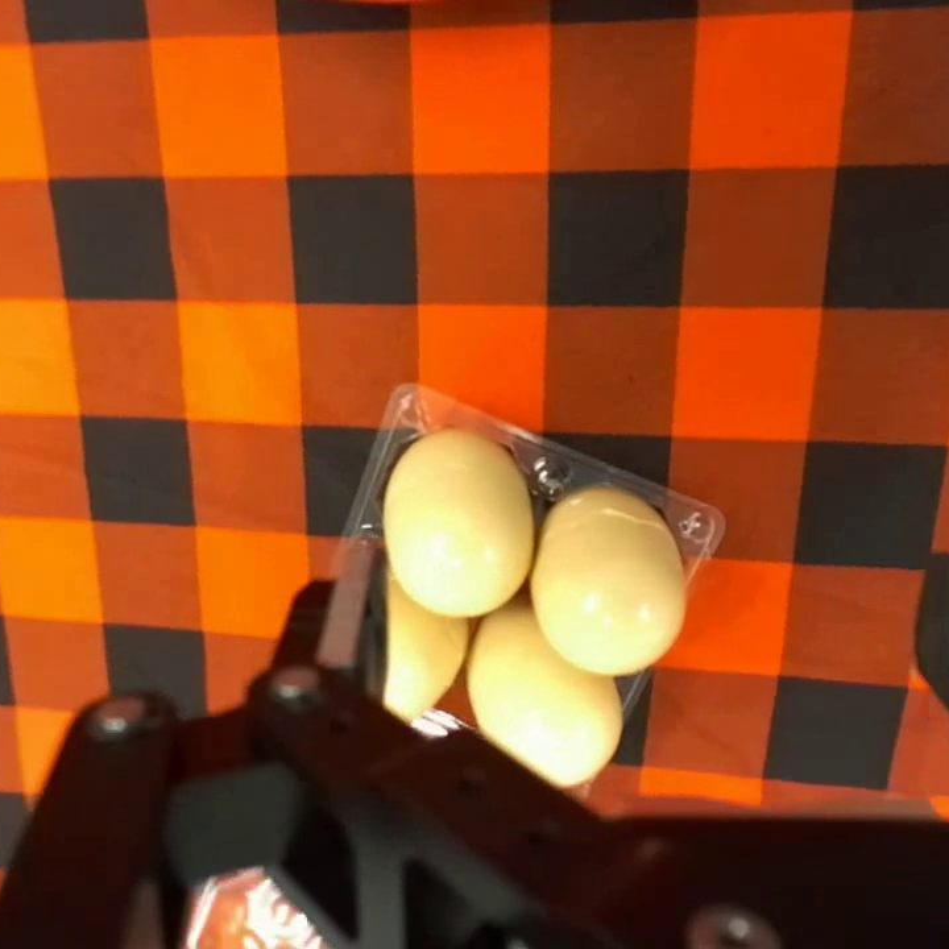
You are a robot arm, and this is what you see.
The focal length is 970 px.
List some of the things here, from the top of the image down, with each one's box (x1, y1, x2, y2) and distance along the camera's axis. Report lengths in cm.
clear plastic egg carton: [343, 384, 725, 716], 31.2 cm
beige egg: [384, 430, 534, 617], 26.7 cm
beige egg: [531, 486, 685, 675], 26.3 cm
beige egg: [467, 597, 622, 787], 27.5 cm

